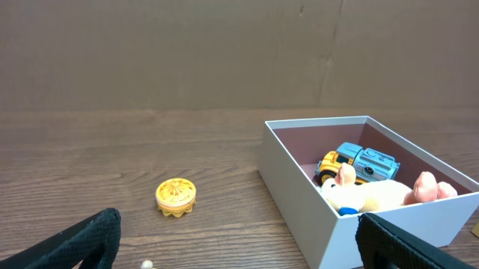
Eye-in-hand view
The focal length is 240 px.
Operator: Is the measured width of the yellow round toy near 177,190 below 2 cm? (Y/N)
Robot: N.
Operator: For the yellow round toy near 177,190 to end up at the plush animal near 379,195, does it shift right or left?
Robot: Right.
Operator: Given the truck near 376,165, is the yellow round toy near 177,190 left or right of it in the image?
Robot: Left.
